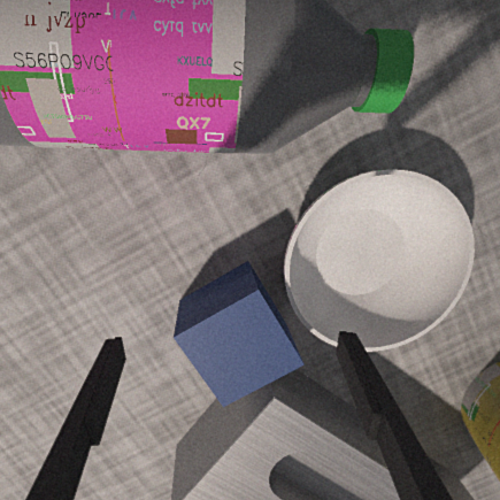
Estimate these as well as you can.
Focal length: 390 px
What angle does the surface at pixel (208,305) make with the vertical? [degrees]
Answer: 0 deg
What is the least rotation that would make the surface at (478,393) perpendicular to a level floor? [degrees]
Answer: 11 deg
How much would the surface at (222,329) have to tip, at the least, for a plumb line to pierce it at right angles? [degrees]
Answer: 0 deg
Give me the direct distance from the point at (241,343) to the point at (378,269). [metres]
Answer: 0.09 m
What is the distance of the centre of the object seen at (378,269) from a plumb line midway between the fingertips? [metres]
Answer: 0.08 m
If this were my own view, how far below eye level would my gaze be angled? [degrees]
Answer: 73 deg
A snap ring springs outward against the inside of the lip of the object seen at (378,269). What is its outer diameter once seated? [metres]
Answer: 0.09 m
